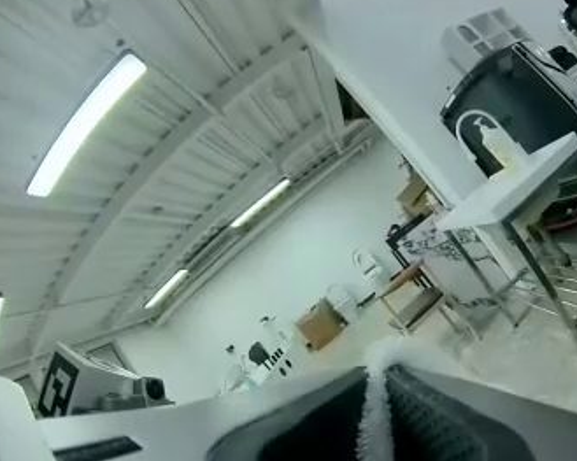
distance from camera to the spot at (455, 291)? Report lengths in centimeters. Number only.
150.7

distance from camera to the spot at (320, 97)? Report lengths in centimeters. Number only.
319.3

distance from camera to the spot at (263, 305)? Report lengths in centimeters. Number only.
496.9

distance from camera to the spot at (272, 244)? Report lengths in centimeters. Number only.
504.9

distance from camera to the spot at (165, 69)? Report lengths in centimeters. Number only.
193.3

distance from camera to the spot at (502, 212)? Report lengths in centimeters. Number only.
61.6

